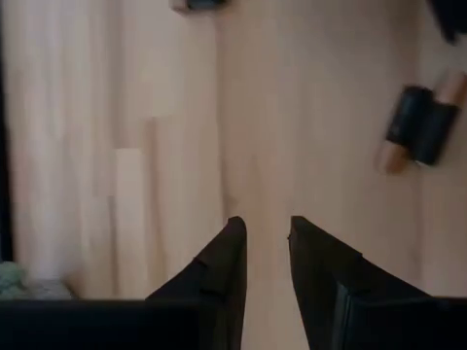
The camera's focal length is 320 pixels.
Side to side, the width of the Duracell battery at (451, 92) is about 1.2 cm.
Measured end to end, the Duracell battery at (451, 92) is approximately 5.0 cm.
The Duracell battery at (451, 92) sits 15.9 cm from the camera.
